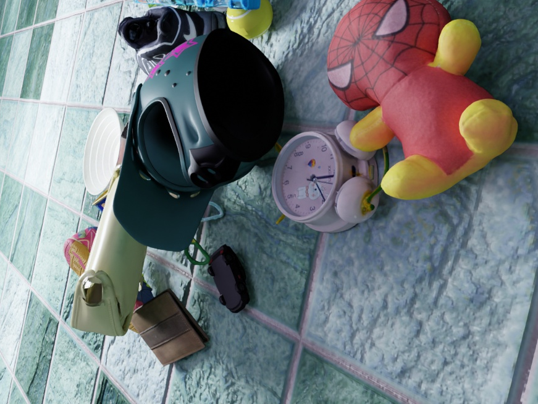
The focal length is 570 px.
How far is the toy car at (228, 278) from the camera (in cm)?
77.2
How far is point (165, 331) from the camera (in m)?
0.84
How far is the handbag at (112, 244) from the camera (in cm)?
82.9
